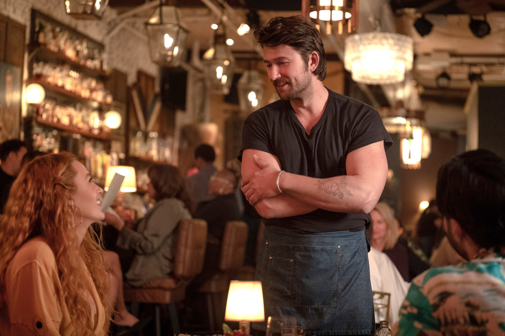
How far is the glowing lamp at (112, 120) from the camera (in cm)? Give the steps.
Edge pixels: (112, 110), (113, 128)
True size ≈ 22.9 cm
Apparent size = √((113 - 112)² + (128 - 110)²) = 18 px
Focal length ≈ 540 px
Distance from the camera = focal length × true size / apparent size = 540 × 22.9 / 18 = 687.0 cm
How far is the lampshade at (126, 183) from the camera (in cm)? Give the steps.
Edge pixels: (105, 179), (135, 179)
True size ≈ 26.6 cm
Apparent size = 135 - 105 = 30 px
Distance from the camera = focal length × true size / apparent size = 540 × 26.6 / 30 = 478.8 cm
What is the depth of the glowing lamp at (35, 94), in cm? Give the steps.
Edge pixels: (35, 83), (35, 103)
True size ≈ 19.7 cm
Apparent size = 103 - 83 = 20 px
Distance from the camera = focal length × true size / apparent size = 540 × 19.7 / 20 = 531.9 cm
